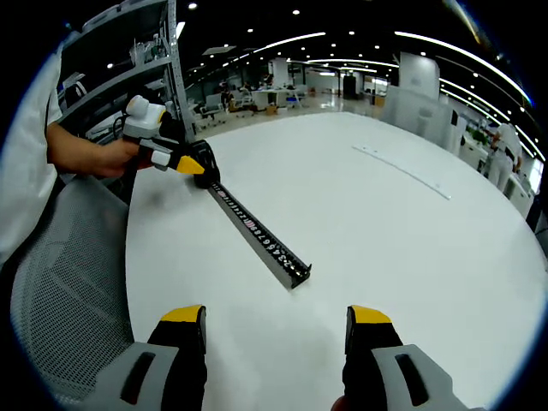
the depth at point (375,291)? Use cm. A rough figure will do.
16
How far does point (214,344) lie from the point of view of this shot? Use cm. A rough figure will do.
13
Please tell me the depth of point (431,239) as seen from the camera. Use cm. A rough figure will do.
19
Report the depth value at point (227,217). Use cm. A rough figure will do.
26
